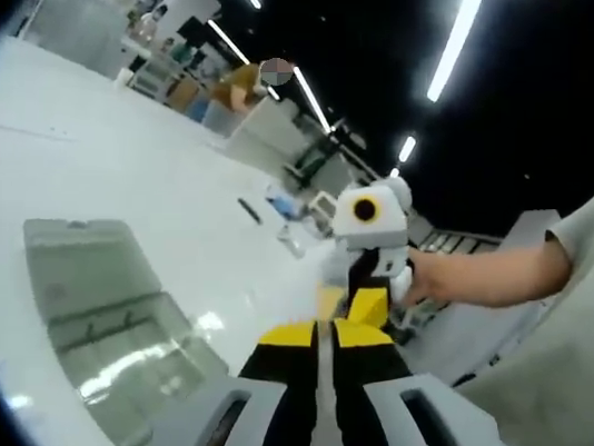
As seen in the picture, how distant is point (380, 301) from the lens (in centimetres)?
14.5

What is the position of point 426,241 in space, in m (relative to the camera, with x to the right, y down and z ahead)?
(3.231, 0.491, 5.283)

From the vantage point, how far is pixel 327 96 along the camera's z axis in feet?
15.43

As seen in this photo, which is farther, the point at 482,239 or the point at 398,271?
the point at 482,239

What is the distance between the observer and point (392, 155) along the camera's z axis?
15.557 ft

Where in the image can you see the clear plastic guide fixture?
[110,316]

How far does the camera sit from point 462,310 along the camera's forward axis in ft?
6.20

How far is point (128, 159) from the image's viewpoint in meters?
0.43

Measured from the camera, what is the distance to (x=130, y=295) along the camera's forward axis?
8.11 inches

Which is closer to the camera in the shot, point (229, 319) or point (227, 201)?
point (229, 319)

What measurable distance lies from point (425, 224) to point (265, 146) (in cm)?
523.0

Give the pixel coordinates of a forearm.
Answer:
[488, 277]

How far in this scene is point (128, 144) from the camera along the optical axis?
1.546ft

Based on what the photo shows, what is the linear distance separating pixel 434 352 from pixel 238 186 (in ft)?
7.55

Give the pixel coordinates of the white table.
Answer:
(88, 160)

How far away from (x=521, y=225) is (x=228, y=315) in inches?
117.14

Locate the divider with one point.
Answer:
[326, 344]

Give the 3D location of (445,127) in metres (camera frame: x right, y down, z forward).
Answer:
(2.180, -1.434, 2.801)

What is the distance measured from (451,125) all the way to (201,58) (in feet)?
14.40

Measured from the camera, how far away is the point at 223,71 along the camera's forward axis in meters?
3.90

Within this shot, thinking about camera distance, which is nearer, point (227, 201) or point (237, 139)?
point (227, 201)
